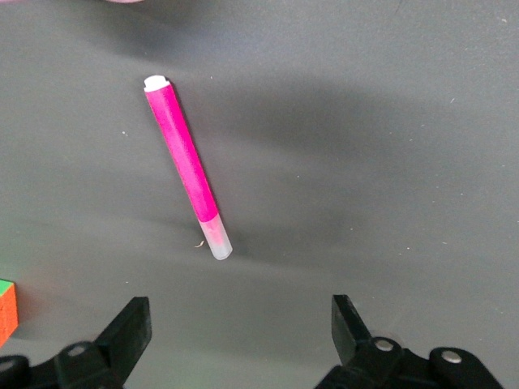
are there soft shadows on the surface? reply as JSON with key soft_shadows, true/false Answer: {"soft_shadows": true}
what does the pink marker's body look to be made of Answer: plastic, by the look of it
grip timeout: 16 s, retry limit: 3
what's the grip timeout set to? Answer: 16 s
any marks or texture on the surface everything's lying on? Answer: It's mostly plain with small pale specks scattered across it.
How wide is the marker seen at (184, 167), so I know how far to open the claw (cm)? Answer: Around 1.5 cm.
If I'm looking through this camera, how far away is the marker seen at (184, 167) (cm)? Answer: Around 19.9 cm.
